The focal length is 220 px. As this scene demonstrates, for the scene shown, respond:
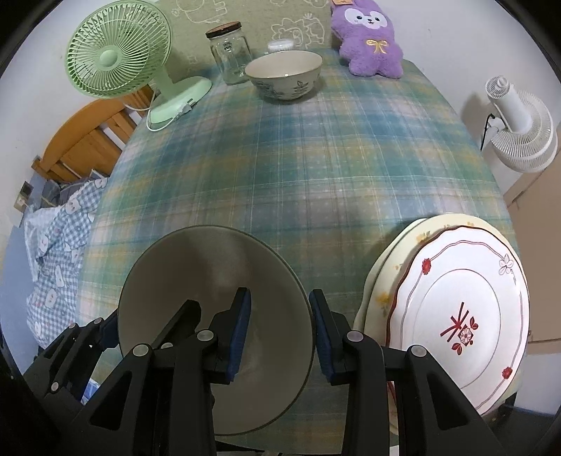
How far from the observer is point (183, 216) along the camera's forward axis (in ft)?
0.851

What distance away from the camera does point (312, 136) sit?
0.268m

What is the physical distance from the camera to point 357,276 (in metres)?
0.195

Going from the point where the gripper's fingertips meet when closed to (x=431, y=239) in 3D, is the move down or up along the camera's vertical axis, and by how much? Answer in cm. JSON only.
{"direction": "up", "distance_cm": 3.7}

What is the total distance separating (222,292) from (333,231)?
0.420 ft

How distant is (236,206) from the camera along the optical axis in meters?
0.249

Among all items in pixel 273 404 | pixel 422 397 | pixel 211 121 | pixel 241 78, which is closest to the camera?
pixel 422 397

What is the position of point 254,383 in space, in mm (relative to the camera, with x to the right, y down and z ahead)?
(-15, 87, 111)

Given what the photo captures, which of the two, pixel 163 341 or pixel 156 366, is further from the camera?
pixel 163 341

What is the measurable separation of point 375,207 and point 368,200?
0.011 m

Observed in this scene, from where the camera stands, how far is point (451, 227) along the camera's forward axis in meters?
0.147

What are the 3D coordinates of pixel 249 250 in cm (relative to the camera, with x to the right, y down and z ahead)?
(-1.7, 0.6, 12.0)

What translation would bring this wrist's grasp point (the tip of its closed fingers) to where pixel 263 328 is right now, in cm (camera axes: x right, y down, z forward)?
(-1.1, 2.0, 0.2)

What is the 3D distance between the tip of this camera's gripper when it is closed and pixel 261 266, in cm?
2.7

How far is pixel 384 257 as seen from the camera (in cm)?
16.1

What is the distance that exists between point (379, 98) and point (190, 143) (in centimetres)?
33.3

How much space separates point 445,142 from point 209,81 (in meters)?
0.502

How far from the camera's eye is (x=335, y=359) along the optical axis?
0.223ft

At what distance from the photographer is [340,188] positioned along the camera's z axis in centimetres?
23.2

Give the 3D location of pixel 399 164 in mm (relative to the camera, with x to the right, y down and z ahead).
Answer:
(151, -96, 229)

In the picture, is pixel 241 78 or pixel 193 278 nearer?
pixel 193 278

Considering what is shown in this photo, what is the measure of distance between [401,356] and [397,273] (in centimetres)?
9.3

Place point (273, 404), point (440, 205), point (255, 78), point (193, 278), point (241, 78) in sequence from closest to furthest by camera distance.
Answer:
point (273, 404) → point (193, 278) → point (440, 205) → point (255, 78) → point (241, 78)

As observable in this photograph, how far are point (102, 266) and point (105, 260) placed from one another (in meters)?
0.014

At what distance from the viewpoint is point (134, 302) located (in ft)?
0.391

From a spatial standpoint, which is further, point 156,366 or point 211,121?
point 211,121

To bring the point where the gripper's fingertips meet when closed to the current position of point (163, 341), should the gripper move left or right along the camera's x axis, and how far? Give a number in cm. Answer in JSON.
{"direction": "left", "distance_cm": 6.0}
